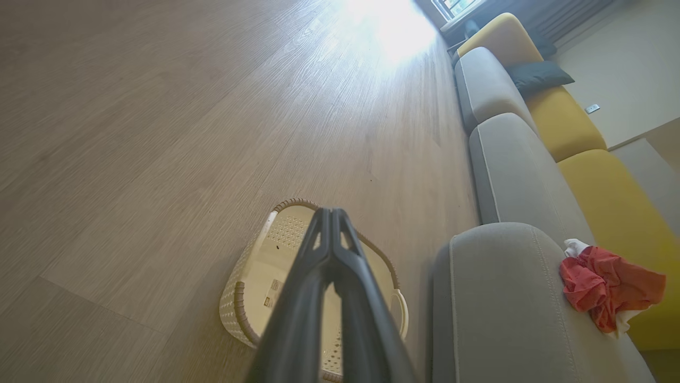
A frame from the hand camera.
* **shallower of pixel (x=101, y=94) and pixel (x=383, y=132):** pixel (x=101, y=94)
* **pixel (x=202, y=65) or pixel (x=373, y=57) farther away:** pixel (x=373, y=57)
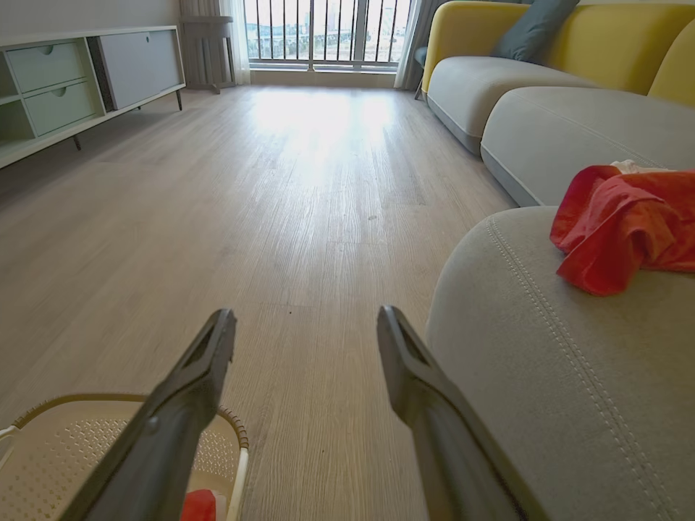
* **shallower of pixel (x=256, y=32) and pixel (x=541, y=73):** pixel (x=541, y=73)
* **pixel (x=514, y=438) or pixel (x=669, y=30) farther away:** pixel (x=669, y=30)
